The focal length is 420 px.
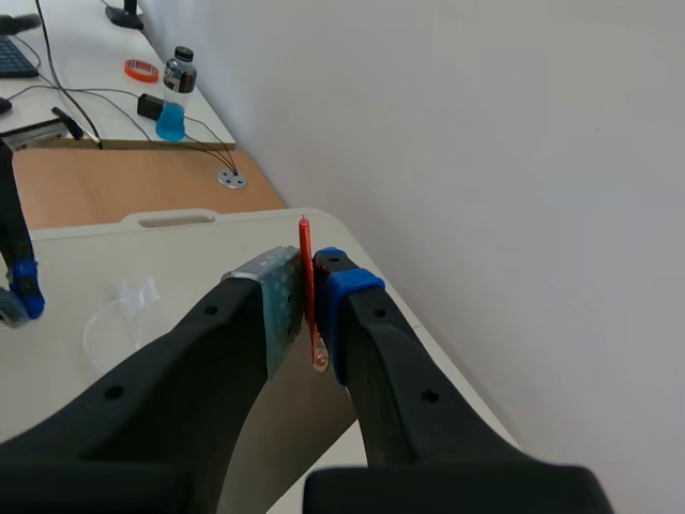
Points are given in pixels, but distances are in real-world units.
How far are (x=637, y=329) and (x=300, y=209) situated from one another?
0.525 m

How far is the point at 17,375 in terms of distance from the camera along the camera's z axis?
0.367 meters

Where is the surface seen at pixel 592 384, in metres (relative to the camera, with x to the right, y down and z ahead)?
(0.357, 0.191, 0.608)

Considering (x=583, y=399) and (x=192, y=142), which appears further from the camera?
(x=192, y=142)

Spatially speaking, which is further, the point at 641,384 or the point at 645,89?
the point at 641,384

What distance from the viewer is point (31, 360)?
38.0 centimetres

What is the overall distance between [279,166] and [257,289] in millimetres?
999

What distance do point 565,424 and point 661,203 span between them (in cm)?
35.7

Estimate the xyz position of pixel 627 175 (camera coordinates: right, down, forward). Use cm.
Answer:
(35.8, -10.2, 53.1)

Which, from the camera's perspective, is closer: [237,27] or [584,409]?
[584,409]

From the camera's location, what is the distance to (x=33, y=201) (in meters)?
0.756

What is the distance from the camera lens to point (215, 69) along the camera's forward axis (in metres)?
1.194

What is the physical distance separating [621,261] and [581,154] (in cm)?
15.4

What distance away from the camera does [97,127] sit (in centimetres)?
95.6

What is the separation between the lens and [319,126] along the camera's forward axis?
929 mm

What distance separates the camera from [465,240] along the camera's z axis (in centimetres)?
71.8

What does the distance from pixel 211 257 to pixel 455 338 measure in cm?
45.9

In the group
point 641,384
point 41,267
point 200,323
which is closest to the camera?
point 200,323

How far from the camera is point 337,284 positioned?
10.3 cm

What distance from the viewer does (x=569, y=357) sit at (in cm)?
62.3

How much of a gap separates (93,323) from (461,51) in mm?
628

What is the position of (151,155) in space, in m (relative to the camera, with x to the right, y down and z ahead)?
(-0.466, -0.234, 0.985)

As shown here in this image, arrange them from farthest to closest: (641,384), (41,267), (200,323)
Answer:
1. (641,384)
2. (41,267)
3. (200,323)
